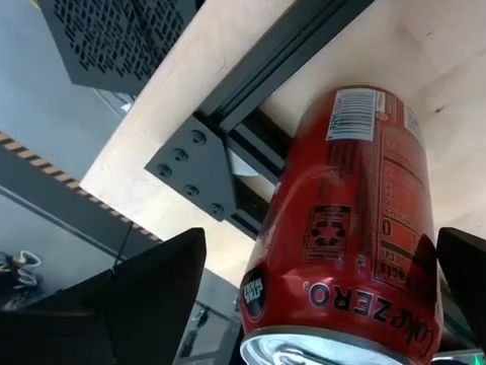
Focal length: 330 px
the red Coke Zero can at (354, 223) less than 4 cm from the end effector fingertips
yes
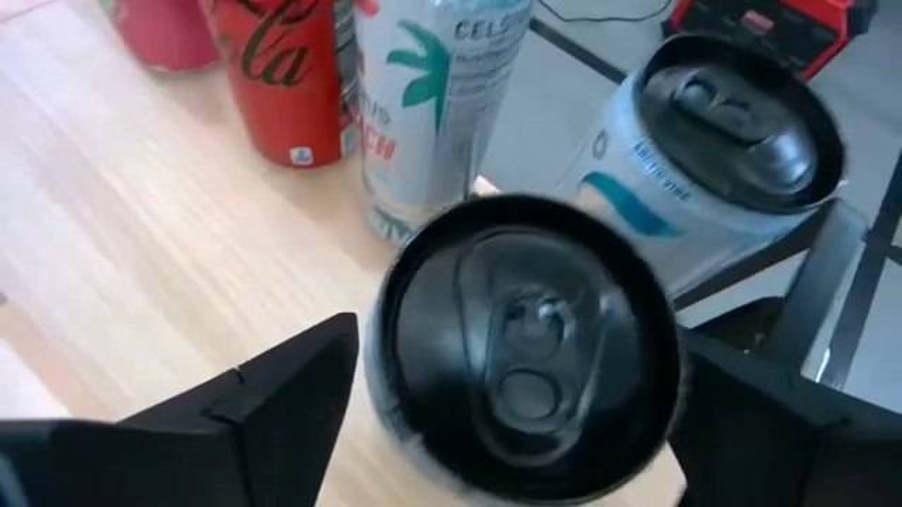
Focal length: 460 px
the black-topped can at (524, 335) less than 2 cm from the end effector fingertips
no
